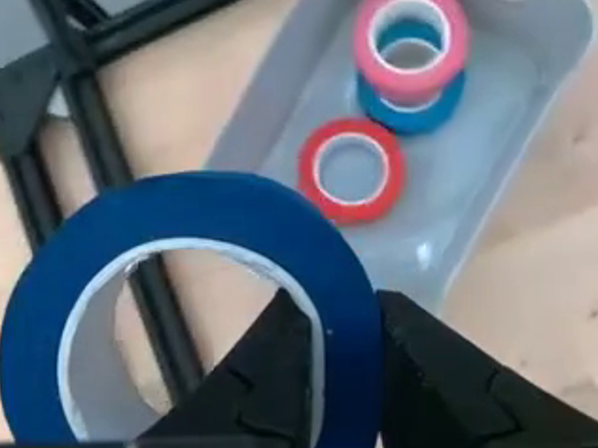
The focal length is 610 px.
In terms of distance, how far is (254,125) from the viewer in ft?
1.099

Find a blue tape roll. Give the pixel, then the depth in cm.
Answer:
(175, 337), 37.3 cm

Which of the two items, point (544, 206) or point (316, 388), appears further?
point (544, 206)

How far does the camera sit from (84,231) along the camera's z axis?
10.2cm

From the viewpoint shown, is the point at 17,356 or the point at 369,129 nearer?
the point at 17,356

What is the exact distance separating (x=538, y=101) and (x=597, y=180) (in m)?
0.059

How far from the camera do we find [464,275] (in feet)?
1.196

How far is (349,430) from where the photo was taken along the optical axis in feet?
0.319

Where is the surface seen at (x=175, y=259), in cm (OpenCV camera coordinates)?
(-8.0, 2.3, 39.3)

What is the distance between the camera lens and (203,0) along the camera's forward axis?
38.7cm

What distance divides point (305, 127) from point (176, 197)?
28.5 centimetres

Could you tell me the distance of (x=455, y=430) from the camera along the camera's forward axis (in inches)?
2.62

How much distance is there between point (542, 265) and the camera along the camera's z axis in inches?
14.14

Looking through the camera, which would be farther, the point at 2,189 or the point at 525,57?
the point at 2,189

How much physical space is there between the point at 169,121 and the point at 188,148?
0.074 feet

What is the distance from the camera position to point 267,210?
100 mm

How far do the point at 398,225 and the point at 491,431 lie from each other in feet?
1.026

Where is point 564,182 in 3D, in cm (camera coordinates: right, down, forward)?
(15.4, -2.4, 36.0)

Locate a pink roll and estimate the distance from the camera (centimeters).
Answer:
[409,34], 34.0 centimeters

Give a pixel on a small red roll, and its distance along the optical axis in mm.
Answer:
(352, 171), 362 mm
